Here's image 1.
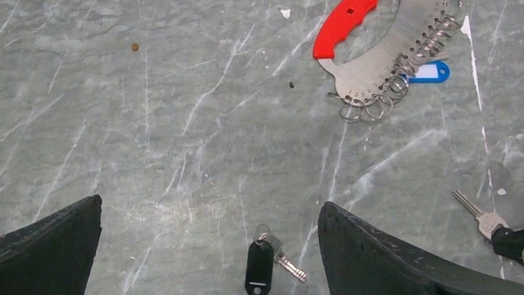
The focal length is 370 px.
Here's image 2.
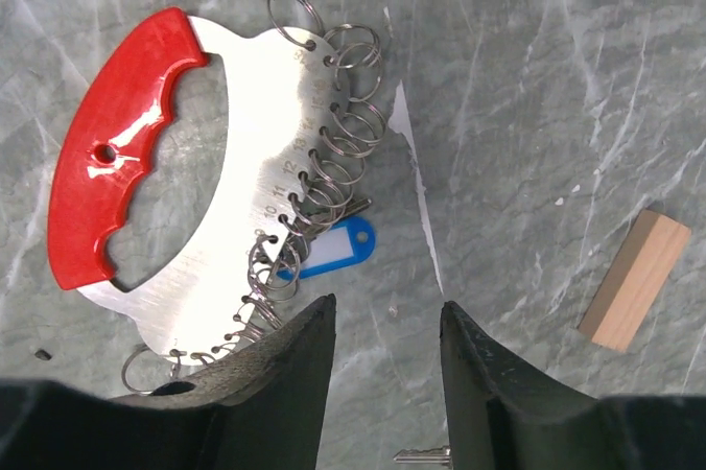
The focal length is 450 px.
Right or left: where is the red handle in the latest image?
left
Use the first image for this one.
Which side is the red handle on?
right
